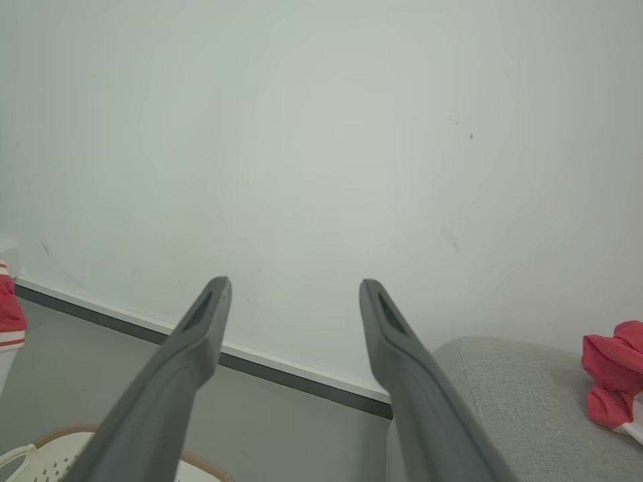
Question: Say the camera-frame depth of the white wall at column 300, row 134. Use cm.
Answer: 57.5 centimetres

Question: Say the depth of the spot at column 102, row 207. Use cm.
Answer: 69.6 centimetres

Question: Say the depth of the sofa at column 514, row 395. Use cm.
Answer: 35.8 centimetres

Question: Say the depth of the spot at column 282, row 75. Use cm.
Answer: 55.3 centimetres

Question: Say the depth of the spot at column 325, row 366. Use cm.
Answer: 71.3 centimetres

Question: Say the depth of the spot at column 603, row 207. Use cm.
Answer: 52.1 centimetres

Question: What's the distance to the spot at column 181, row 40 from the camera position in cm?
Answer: 56.4 centimetres

